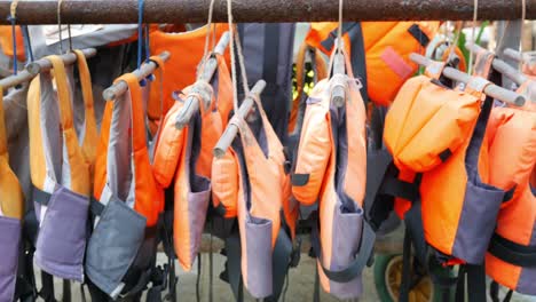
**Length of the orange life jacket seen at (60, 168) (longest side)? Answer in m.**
0.535

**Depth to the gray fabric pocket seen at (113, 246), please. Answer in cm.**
184.6

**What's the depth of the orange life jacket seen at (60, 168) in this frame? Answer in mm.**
1948

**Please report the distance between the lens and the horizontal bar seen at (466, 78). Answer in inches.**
76.3

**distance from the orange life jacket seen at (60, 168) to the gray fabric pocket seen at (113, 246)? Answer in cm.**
25.8

